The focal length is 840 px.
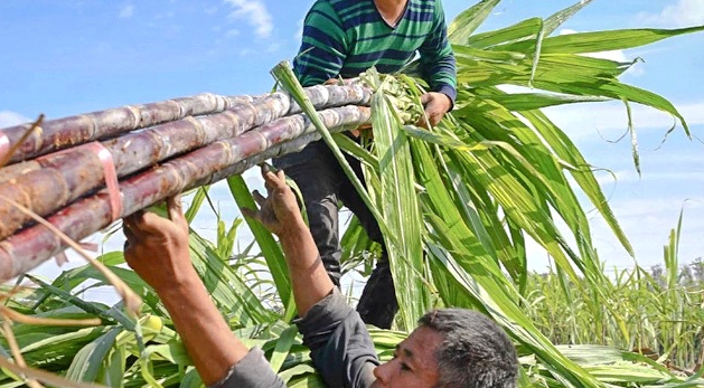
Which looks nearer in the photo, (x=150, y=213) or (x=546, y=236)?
(x=150, y=213)

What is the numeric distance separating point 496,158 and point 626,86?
1.76 feet

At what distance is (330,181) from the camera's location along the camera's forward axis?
2695 millimetres

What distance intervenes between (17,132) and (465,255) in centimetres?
159

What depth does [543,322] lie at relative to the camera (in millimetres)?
5557

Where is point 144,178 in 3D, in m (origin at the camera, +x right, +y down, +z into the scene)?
(-0.32, -0.02, 1.28)

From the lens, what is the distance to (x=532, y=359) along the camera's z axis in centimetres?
234

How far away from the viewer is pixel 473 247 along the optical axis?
8.30ft

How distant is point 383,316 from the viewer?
2.99m

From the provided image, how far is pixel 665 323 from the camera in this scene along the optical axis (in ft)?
19.7

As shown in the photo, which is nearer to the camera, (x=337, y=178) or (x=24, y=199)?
(x=24, y=199)

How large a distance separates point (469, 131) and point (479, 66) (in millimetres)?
363

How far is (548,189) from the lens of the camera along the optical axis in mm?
2834

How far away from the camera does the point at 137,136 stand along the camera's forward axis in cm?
130

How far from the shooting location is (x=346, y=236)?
354cm

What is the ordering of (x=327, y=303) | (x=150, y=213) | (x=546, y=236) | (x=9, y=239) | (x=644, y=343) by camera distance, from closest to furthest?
(x=9, y=239), (x=150, y=213), (x=327, y=303), (x=546, y=236), (x=644, y=343)

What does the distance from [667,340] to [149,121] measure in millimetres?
5487

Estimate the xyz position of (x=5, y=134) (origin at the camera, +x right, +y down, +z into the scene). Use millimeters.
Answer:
(-463, -80, 1094)

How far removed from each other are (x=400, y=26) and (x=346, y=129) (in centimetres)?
66

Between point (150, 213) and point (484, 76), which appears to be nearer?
point (150, 213)

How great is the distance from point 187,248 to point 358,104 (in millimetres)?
1079

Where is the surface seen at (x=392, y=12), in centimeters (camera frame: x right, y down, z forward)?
(13, -60, 284)

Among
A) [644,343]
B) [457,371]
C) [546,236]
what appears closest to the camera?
[457,371]
